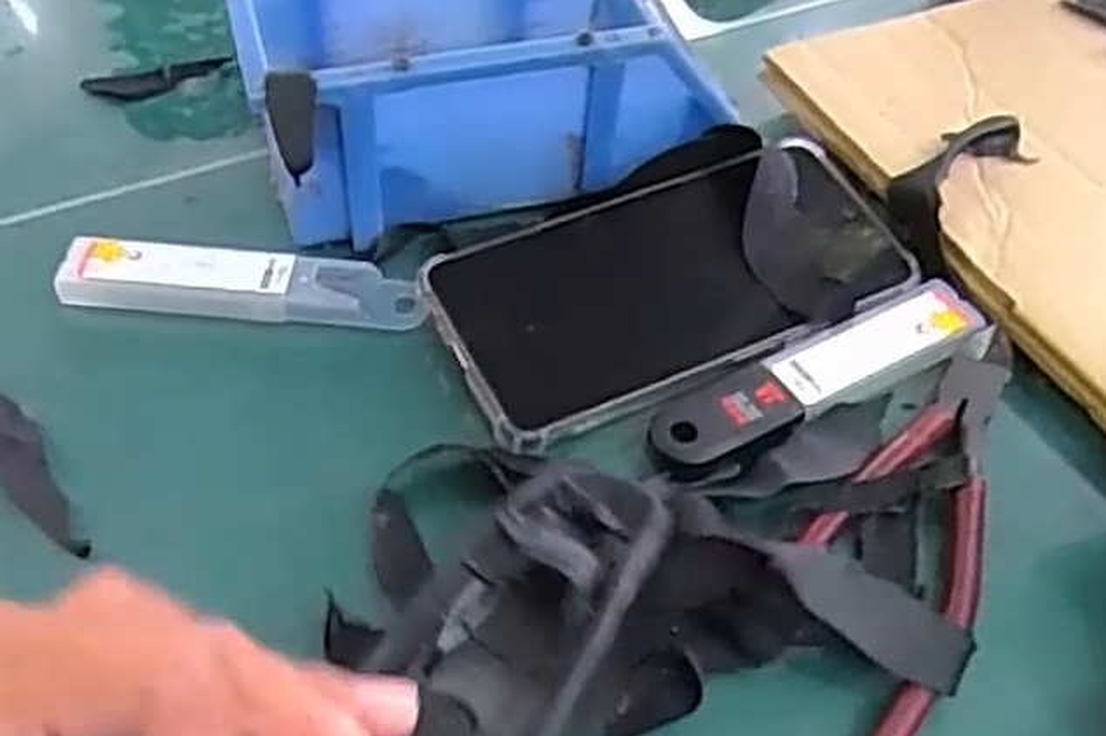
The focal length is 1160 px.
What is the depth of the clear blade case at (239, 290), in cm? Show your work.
Endpoints: (58, 268), (422, 299)
Real size: about 12.8 cm
Size in pixels = sqrt((422 - 58)^2 + (299 - 268)^2) = 365 px
Depth = focal length * real size / size in pixels = 1160 * 12.8 / 365 = 40.7 cm
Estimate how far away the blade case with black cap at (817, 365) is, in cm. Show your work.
Endpoints: (652, 453), (971, 306)
Real size: about 11.6 cm
Size in pixels = sqrt((971 - 652)^2 + (453 - 306)^2) = 351 px
Depth = focal length * real size / size in pixels = 1160 * 11.6 / 351 = 38.3 cm
